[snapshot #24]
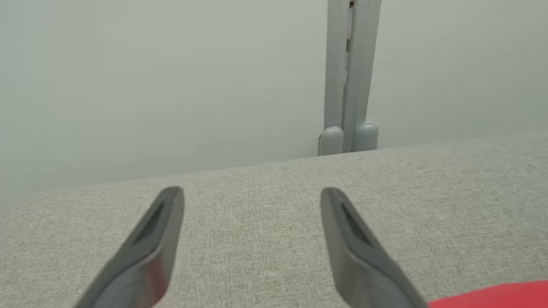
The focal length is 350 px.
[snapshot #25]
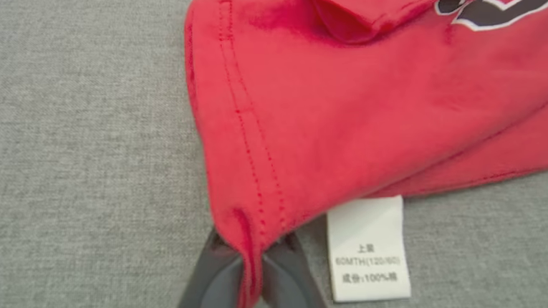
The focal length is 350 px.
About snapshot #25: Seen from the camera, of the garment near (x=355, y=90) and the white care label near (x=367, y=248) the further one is the garment.
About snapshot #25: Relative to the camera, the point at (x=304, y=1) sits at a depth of seven inches.
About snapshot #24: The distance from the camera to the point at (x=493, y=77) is twenty-four inches.
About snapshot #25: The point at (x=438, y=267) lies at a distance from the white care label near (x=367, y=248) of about one inch.
